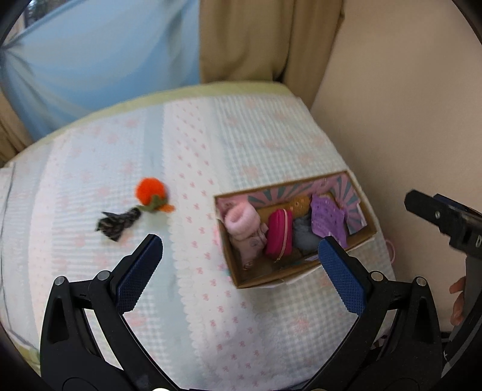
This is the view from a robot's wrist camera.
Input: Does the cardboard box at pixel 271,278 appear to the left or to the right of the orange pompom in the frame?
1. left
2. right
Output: 2. right
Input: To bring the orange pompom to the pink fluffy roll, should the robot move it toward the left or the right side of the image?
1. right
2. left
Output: 1. right
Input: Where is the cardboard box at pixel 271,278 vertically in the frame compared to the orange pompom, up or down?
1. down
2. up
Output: 1. down
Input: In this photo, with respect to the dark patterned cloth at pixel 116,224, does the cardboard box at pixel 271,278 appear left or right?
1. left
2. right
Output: 2. right
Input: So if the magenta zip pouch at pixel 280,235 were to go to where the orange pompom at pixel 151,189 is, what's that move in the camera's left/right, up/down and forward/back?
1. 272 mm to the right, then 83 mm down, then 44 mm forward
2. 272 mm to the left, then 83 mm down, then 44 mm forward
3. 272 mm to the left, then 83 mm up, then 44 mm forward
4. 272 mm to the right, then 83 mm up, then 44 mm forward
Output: 3. 272 mm to the left, then 83 mm up, then 44 mm forward
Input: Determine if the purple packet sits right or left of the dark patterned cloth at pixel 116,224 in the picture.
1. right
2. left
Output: 1. right
